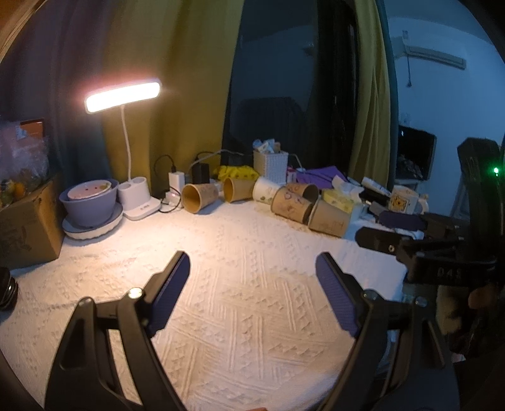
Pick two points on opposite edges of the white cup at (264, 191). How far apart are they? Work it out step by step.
Physical size ≈ 6.5 cm
Edge pixels: (260, 201), (270, 180)
Size in the image = sqrt((270 - 260)^2 + (201 - 180)^2) = 23 px
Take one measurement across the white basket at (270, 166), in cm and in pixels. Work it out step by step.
Physical size ≈ 11.9 cm
Edge pixels: (253, 167), (287, 168)
Size in the image = sqrt((287 - 253)^2 + (168 - 167)^2) = 34 px
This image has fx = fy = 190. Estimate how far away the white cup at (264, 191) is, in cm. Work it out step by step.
Distance from the camera = focal length * physical size / size in the image = 190 * 6.5 / 23 = 53.7 cm
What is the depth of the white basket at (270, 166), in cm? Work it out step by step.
Distance from the camera = focal length * physical size / size in the image = 190 * 11.9 / 34 = 66.5 cm
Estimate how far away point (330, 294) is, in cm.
9.0
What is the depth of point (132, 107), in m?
0.361
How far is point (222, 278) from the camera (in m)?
0.283
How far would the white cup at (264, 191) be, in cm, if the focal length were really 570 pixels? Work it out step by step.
Distance from the camera = focal length * physical size / size in the image = 570 * 6.5 / 23 = 161.1 cm
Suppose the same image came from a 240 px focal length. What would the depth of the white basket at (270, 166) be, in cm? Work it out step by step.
Distance from the camera = focal length * physical size / size in the image = 240 * 11.9 / 34 = 84.0 cm
